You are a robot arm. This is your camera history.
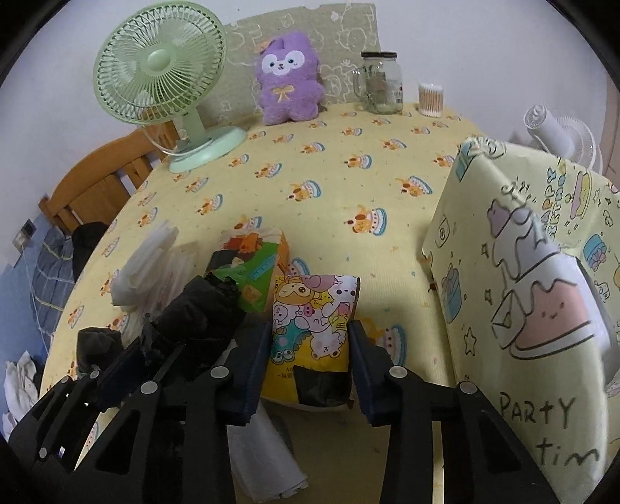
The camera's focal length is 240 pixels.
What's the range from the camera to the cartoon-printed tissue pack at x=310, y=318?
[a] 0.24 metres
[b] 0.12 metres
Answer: b
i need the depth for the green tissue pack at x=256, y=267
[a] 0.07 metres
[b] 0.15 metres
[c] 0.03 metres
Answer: b
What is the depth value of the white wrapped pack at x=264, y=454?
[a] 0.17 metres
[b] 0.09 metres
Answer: b
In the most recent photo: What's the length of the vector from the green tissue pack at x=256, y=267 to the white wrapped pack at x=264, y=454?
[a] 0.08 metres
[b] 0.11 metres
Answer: b
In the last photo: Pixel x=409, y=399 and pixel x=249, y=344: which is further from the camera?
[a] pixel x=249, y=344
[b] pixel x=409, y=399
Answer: a
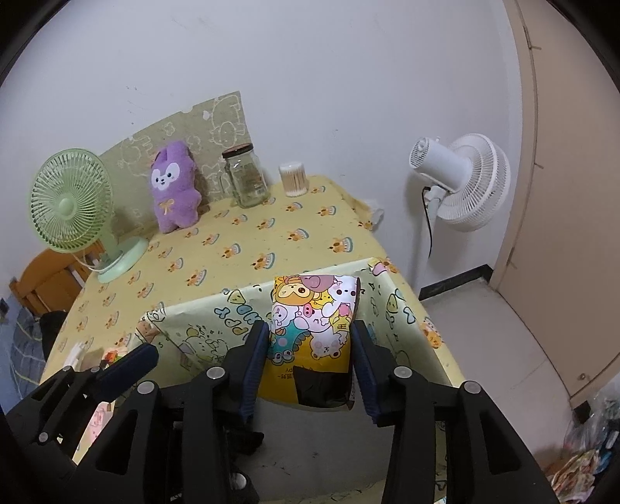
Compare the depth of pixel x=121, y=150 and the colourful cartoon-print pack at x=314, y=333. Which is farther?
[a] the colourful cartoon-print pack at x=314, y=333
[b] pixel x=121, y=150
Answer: b
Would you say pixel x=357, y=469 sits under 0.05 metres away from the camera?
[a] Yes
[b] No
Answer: b
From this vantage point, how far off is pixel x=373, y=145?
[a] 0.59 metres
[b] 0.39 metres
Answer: a
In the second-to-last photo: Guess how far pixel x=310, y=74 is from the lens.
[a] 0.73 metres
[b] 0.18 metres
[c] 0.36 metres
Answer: c
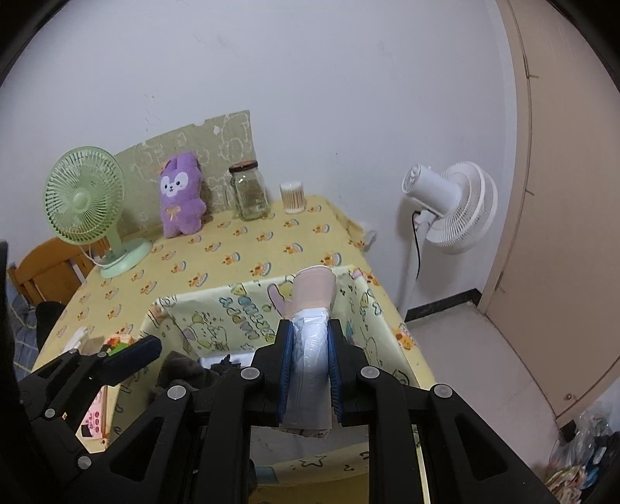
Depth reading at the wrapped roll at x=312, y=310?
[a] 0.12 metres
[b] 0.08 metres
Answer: a
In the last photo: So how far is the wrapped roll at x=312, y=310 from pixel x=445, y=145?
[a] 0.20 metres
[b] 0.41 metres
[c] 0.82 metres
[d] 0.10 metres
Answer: c
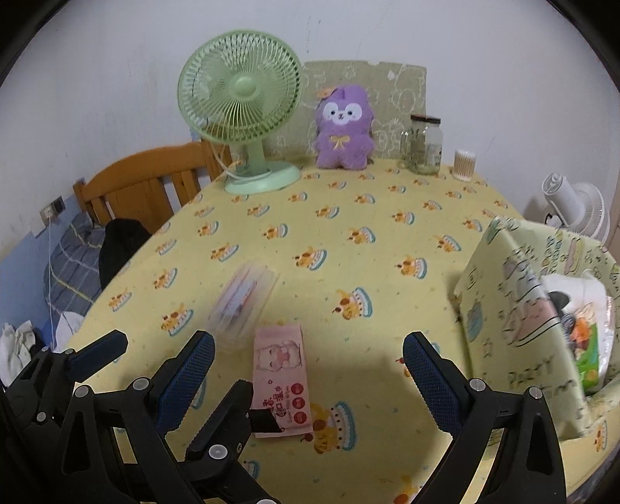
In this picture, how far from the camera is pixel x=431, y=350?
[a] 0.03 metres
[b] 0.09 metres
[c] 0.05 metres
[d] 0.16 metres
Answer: b
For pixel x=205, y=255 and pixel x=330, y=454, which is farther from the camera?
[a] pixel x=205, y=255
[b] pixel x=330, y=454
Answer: a
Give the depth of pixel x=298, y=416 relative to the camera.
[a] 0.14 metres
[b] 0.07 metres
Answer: a
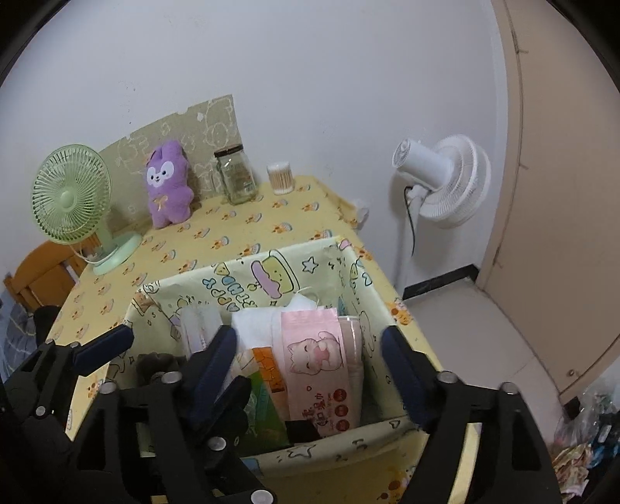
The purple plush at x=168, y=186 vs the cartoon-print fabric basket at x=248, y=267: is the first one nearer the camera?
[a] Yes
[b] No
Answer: b
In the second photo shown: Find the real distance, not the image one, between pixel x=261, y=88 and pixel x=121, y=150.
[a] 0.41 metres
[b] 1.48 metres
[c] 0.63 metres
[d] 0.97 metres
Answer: a
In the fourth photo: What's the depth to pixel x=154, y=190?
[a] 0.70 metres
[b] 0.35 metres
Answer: a
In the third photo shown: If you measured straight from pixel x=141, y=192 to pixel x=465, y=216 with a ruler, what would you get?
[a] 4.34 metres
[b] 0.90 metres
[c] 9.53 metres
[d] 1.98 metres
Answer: b
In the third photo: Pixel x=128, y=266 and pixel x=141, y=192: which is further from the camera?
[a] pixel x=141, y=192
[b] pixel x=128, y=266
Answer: a
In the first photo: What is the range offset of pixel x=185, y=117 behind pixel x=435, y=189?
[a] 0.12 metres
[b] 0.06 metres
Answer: a
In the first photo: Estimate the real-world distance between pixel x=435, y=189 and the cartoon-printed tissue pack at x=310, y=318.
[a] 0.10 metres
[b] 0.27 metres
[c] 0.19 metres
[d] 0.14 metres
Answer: c
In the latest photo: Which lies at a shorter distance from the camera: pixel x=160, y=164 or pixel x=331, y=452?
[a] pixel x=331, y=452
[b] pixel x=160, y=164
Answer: a
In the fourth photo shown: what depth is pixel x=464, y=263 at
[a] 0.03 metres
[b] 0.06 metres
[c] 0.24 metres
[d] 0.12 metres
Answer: c
